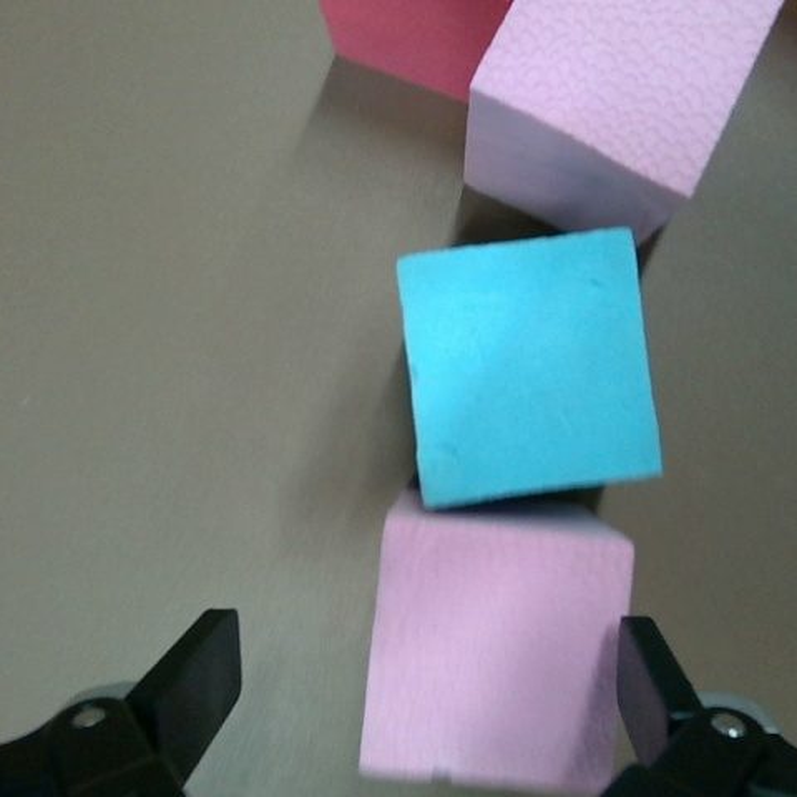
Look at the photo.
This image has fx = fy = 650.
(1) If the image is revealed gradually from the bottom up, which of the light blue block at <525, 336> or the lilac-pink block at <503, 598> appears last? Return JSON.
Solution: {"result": "the light blue block"}
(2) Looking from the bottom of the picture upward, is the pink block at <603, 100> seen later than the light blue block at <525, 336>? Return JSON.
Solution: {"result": "yes"}
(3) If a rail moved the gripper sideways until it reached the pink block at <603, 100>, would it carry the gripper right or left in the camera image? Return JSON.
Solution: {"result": "right"}
